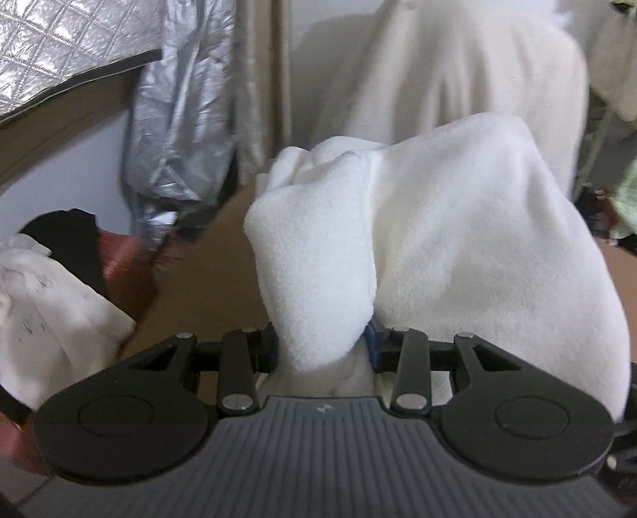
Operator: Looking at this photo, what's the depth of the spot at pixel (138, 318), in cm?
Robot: 39.8 centimetres
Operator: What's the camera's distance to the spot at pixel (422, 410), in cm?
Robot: 6.4 centimetres
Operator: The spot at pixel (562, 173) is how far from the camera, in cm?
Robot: 78.2 centimetres
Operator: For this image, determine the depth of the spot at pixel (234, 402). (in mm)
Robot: 65 millimetres
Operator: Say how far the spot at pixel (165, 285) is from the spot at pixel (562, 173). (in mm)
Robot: 1212 millimetres
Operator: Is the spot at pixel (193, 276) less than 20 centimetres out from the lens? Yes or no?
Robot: No
